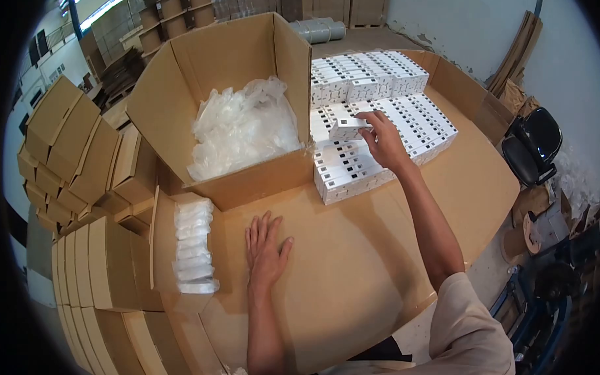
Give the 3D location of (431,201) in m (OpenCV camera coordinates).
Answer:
(0.243, 0.031, 0.317)

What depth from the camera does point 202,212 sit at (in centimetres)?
40.0

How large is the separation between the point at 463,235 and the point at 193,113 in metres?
0.835

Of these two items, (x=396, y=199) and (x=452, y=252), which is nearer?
(x=452, y=252)

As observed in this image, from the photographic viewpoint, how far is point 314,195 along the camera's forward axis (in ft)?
1.710

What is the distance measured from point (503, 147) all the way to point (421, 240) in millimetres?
1616

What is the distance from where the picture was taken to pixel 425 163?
547mm

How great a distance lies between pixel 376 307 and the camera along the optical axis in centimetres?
37.8

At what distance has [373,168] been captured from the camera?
0.466m

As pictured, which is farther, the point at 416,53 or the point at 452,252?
the point at 416,53

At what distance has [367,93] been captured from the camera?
555 millimetres

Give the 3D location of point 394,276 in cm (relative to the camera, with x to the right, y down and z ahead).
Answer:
(21.9, 21.6, 40.8)

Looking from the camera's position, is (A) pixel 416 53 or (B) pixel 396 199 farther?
(A) pixel 416 53

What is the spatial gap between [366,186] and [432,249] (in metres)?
0.243

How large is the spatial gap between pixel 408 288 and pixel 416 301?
4.6 cm

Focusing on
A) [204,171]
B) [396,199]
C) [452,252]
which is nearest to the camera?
[452,252]

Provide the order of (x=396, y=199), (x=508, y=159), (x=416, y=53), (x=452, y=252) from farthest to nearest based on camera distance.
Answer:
(x=508, y=159)
(x=416, y=53)
(x=396, y=199)
(x=452, y=252)

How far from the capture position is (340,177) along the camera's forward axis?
1.490ft

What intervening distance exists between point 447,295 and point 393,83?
2.053ft

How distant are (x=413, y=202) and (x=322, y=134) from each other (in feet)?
0.955

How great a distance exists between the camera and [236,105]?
0.501 meters

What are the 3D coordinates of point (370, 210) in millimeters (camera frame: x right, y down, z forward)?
(182, 61, 497)

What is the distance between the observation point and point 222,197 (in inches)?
17.26
